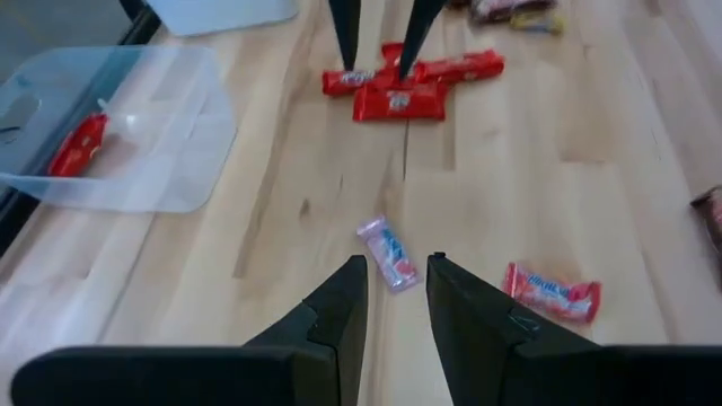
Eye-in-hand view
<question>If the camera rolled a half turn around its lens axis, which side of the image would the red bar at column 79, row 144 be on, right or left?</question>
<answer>right</answer>
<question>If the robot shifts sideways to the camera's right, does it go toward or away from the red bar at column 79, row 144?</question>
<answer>away from</answer>
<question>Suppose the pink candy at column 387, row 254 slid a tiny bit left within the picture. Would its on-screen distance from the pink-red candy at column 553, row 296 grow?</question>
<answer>yes</answer>
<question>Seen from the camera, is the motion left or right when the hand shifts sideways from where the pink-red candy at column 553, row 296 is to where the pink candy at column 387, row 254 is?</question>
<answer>left</answer>
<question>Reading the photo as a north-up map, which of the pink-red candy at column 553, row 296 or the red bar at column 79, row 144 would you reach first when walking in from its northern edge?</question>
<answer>the red bar</answer>
